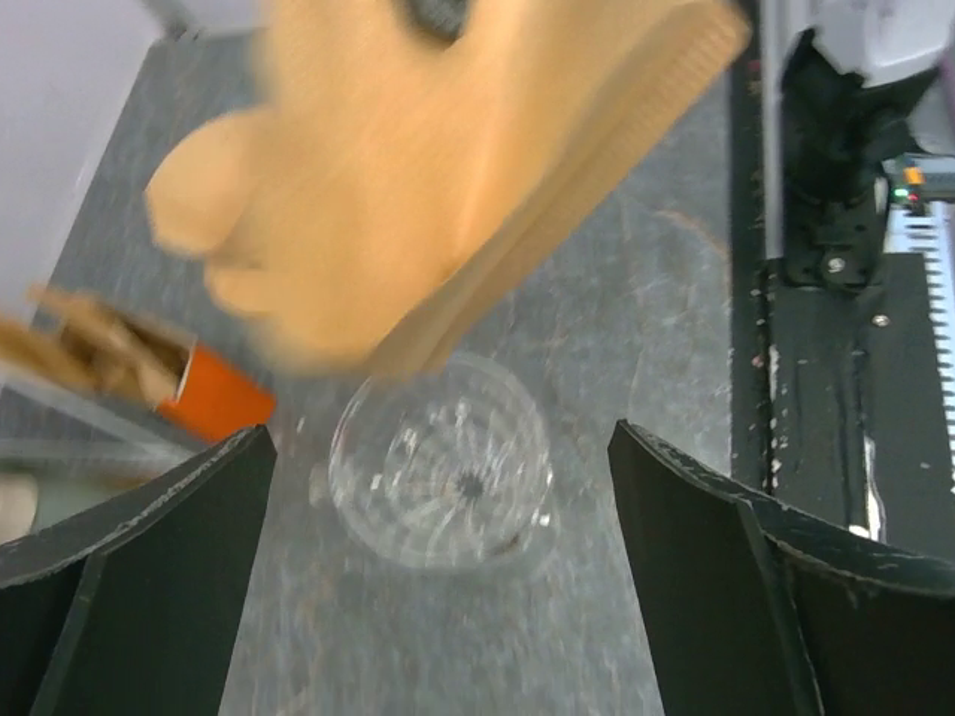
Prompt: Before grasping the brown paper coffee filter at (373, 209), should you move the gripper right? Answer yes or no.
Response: no

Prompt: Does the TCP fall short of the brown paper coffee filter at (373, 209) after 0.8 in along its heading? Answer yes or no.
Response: yes

